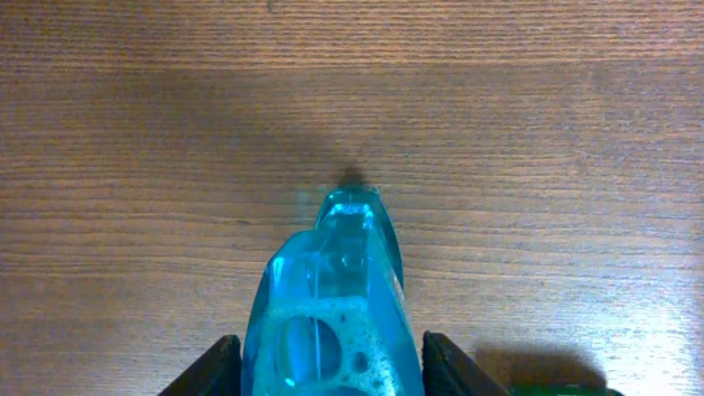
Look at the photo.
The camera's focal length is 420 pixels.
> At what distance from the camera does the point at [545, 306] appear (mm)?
214 millimetres.
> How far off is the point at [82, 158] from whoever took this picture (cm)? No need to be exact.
22 centimetres.
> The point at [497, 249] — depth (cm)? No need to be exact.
21 centimetres.
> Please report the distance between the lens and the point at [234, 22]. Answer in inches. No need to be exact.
8 inches.
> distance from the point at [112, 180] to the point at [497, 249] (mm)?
201 millimetres.
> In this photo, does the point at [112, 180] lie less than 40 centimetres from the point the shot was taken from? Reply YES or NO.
YES.
